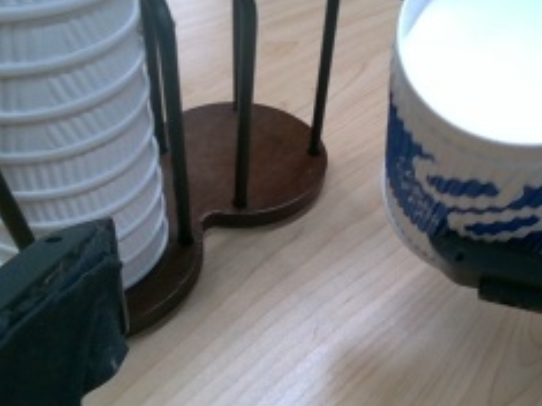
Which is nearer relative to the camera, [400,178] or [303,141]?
[400,178]

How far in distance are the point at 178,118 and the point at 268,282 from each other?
0.09 meters

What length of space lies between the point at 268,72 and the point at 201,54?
2.29 inches

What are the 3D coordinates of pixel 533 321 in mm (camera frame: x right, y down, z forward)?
(132, 60, 237)

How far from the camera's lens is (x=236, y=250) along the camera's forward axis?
0.27m

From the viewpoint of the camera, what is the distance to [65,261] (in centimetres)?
7.5

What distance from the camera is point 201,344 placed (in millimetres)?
223

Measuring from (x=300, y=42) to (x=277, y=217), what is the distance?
0.739 ft

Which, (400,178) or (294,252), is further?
(294,252)

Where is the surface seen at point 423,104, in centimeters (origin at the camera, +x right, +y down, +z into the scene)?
(3.3, -2.1, 10.8)

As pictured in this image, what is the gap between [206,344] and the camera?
22.4cm

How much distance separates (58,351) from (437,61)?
95 mm

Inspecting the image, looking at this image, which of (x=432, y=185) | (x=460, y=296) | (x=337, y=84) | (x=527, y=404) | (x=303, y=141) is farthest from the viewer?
(x=337, y=84)

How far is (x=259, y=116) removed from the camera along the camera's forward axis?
33.5 cm

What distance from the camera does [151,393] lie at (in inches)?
8.12

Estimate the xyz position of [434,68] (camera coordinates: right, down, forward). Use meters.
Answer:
(0.037, -0.030, 0.111)

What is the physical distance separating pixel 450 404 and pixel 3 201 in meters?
0.19

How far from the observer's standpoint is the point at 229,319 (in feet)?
0.77

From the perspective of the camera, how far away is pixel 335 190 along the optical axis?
30.3 centimetres

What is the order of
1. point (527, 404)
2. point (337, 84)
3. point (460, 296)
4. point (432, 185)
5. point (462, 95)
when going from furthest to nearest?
point (337, 84), point (460, 296), point (527, 404), point (432, 185), point (462, 95)

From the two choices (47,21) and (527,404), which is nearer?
(47,21)

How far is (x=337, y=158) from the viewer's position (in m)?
0.33

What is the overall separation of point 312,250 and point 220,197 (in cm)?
5.8
